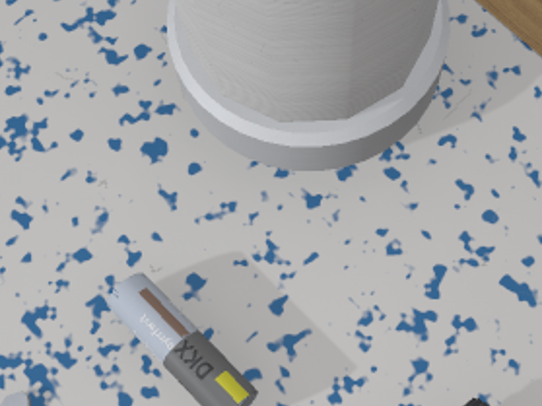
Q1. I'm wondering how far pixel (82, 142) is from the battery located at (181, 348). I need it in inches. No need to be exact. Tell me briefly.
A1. roughly 3 inches

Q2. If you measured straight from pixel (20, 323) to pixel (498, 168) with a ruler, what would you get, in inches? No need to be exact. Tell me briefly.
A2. About 6 inches.

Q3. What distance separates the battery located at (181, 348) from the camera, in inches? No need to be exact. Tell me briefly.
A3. It's 8 inches away.

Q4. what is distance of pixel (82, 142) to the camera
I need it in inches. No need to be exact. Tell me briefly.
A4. Close to 10 inches.

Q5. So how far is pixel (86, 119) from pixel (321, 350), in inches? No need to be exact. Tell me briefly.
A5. ~4 inches

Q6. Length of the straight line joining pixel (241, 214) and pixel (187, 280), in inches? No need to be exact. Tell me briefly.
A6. roughly 1 inch

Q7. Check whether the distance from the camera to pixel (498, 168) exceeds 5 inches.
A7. Yes.

